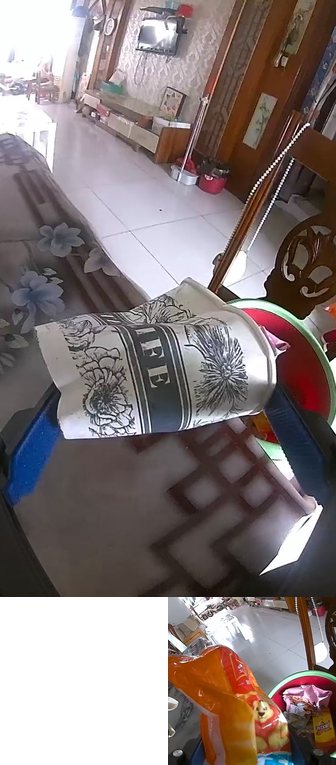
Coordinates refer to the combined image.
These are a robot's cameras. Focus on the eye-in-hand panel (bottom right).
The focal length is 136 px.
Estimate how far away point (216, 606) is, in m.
4.25
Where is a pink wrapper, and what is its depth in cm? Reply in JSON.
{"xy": [306, 694], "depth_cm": 32.1}
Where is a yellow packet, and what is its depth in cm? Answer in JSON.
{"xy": [324, 729], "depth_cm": 29.6}
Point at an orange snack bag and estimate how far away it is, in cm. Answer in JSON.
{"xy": [225, 707], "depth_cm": 8.5}
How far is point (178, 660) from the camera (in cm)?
8.8
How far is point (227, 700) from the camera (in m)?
0.09
